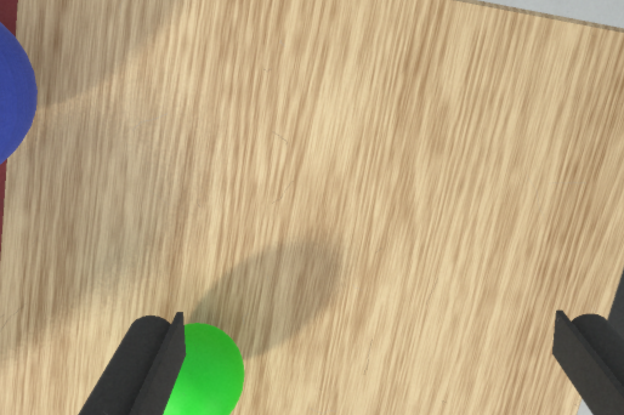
finger alignment to the ball at (x=206, y=375): 5.4 cm to the left and 7.1 cm down
approach-axis distance from the fingertips to the ball at (x=206, y=375): 8.2 cm
